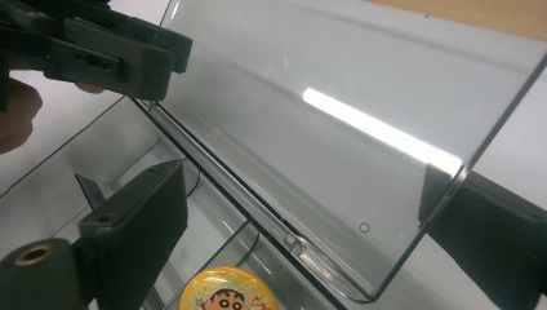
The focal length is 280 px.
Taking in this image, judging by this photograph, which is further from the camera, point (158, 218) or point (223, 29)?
point (223, 29)

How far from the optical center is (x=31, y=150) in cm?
25.7

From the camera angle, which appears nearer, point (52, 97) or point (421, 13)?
point (421, 13)

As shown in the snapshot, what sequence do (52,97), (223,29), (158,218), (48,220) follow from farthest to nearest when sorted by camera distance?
(52,97)
(223,29)
(48,220)
(158,218)

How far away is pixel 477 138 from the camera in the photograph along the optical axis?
148mm

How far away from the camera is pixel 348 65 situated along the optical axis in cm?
20.2

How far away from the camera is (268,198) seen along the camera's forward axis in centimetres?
16.4

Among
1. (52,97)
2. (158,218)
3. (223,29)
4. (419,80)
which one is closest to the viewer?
(158,218)

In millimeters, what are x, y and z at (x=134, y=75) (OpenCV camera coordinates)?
(-57, -32, 114)

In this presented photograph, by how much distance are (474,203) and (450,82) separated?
0.429 feet

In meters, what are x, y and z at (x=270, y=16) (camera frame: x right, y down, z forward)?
(-0.003, -0.131, 0.265)

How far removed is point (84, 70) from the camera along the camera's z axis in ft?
0.364

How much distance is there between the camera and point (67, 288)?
0.157 feet

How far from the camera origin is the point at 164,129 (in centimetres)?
15.1

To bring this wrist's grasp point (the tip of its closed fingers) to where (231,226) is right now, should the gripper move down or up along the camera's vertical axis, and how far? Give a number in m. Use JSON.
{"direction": "down", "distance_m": 0.034}

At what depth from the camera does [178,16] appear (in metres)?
0.318

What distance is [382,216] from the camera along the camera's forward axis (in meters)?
0.141

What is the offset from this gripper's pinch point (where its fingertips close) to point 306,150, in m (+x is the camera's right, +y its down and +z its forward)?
(0.012, -0.009, 0.062)

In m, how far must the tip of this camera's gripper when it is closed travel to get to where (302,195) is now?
0.050

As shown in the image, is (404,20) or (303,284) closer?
(303,284)

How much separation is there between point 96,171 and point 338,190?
0.609 ft

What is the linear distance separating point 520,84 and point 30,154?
1.236 feet

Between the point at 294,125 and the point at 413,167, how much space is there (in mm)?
76

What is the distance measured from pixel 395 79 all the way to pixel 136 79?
0.506ft

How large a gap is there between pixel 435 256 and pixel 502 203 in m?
0.075

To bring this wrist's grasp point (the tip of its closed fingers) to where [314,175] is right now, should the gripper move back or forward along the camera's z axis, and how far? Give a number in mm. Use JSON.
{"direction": "forward", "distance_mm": 51}

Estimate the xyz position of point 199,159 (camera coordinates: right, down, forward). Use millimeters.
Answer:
(-36, 2, 137)
